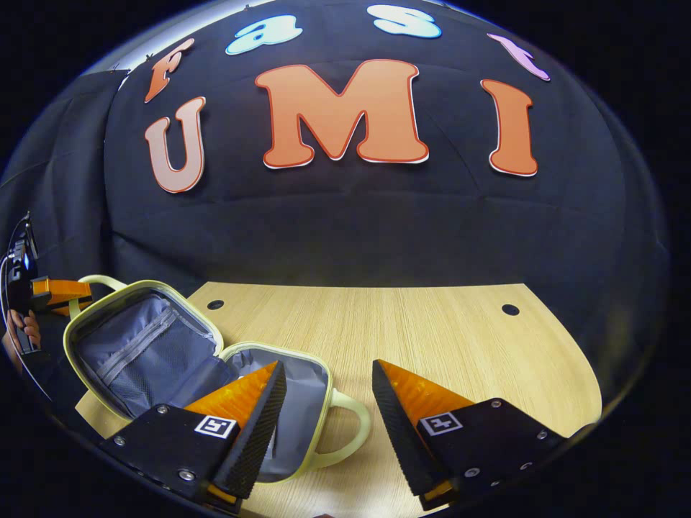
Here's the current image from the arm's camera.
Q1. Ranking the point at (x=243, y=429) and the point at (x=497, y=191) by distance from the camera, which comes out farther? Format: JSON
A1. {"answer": "point at (x=497, y=191)"}

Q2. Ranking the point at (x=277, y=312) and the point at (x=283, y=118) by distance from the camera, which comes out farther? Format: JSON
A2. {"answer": "point at (x=277, y=312)"}

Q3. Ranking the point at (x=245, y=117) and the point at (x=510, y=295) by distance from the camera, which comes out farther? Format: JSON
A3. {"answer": "point at (x=510, y=295)"}

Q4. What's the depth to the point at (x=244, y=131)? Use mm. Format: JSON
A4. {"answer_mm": 427}

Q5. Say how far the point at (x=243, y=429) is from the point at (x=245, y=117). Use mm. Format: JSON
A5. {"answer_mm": 603}

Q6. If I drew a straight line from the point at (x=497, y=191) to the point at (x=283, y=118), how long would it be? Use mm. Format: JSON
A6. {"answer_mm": 522}

